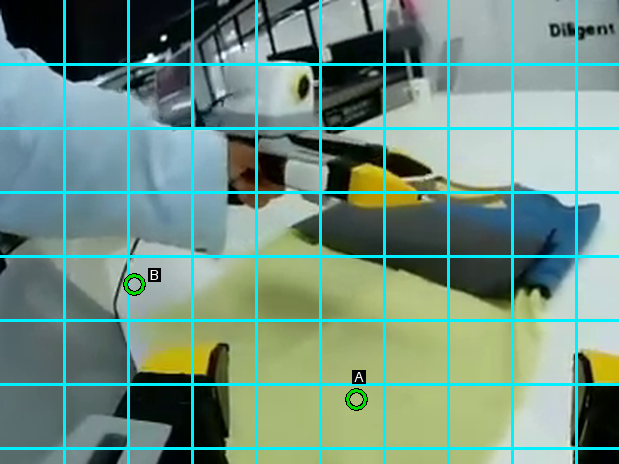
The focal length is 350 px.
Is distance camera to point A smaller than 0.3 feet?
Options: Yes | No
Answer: No
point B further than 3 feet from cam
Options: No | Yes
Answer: No
